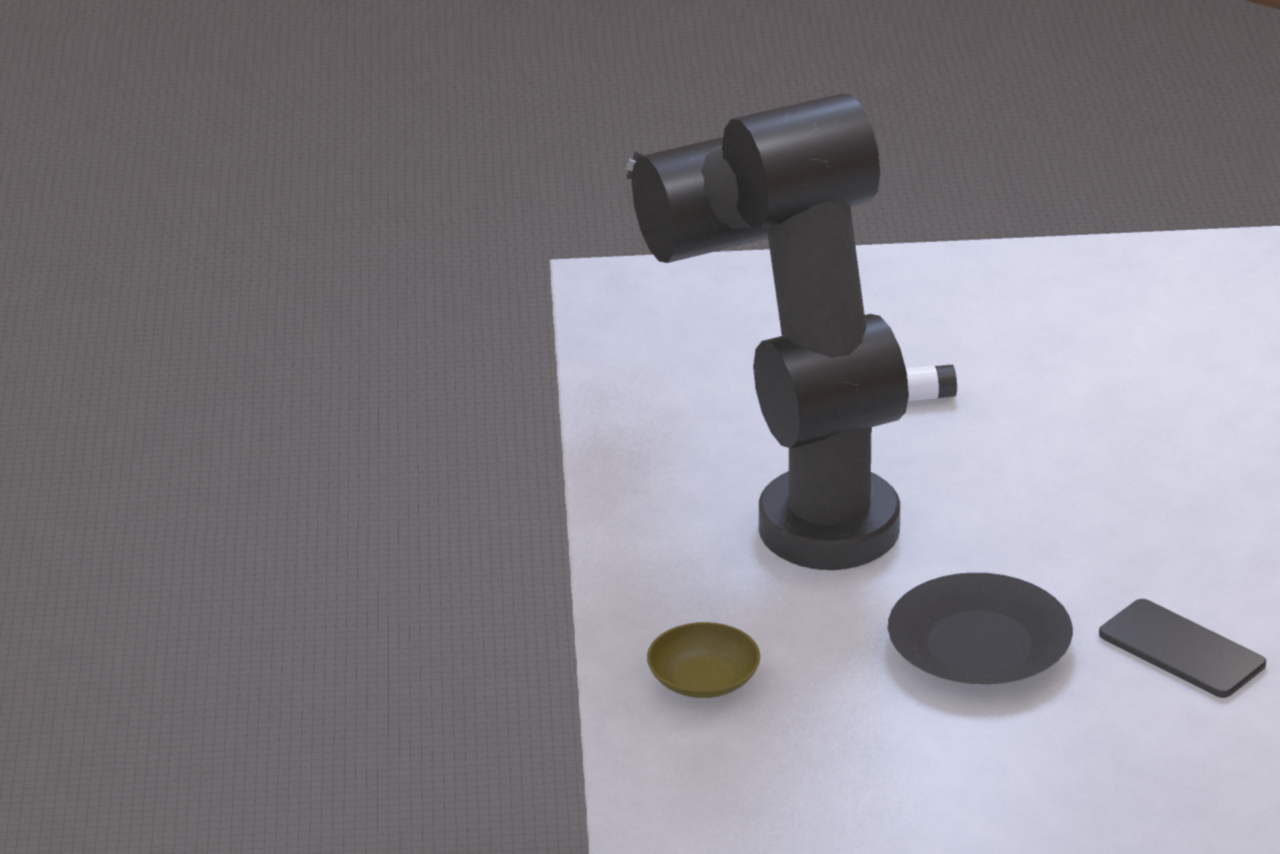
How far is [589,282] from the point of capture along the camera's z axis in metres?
4.098

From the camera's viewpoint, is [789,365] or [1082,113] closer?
[789,365]

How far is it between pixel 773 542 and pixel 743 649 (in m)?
0.167

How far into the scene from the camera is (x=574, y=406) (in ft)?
12.806

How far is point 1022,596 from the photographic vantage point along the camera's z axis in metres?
3.599

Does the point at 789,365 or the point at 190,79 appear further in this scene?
the point at 190,79

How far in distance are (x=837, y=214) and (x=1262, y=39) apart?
8.144ft

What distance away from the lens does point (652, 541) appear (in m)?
3.708

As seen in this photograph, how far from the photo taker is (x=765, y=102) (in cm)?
574.1

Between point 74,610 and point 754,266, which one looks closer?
point 754,266

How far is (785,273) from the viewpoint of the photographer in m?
3.559

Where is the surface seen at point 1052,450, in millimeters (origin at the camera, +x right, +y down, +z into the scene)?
(409, 23, 3821)

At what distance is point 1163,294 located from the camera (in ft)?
13.303

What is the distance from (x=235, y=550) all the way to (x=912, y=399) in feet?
4.063

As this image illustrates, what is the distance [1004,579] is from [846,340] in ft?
0.893

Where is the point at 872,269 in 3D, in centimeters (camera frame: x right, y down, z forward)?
(24.8, -16.8, 410.7)

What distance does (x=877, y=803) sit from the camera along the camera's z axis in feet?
11.085
